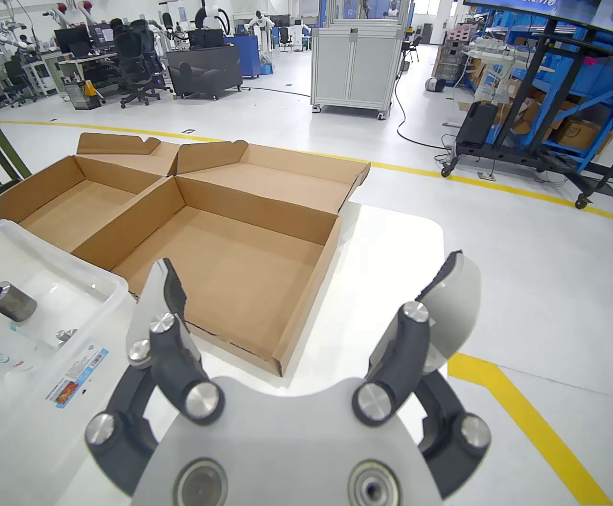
What is the distance between the camera and the surface at [375, 59]? In centimeters, please. Answer in JSON.
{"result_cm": 228}
the depth at the surface at [461, 89]? In centimeters, please. Answer in JSON.
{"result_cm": 366}
For the surface at [272, 73] and the surface at [292, 84], which is farther from the camera? Answer in JSON.
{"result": "surface at [272, 73]"}
Straight-line distance, the surface at [461, 89] to the surface at [292, 84]? In centimeters, please. Answer in JSON.
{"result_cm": 298}
Out of the surface at [522, 148] and the surface at [277, 301], which one is the farther away? Answer in JSON.
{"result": "surface at [522, 148]"}
Estimate the distance from the camera to the surface at [528, 264]. In centimeters, please. Answer in JSON.
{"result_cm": 109}
Can you measure the surface at [277, 301] to the surface at [272, 73]? In centimeters, please. Answer in JSON.
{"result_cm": 596}
